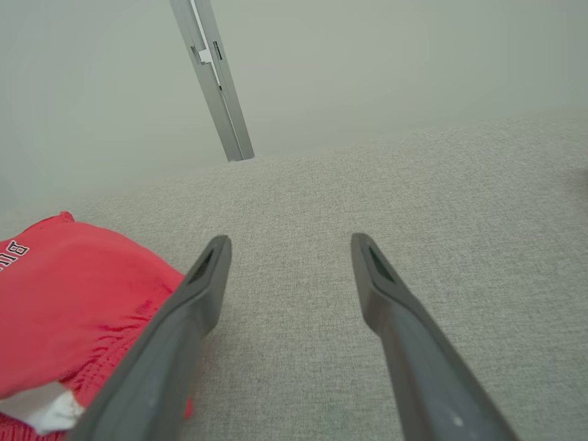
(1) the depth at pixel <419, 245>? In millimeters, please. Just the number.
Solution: 225
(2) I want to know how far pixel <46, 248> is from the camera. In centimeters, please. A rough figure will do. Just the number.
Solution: 23
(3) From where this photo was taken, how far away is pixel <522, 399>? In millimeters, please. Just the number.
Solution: 143
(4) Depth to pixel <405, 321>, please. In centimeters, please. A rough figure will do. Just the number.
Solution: 7
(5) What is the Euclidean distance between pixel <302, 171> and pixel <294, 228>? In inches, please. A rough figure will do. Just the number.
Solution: 4
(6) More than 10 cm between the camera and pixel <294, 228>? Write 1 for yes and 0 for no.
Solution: 1
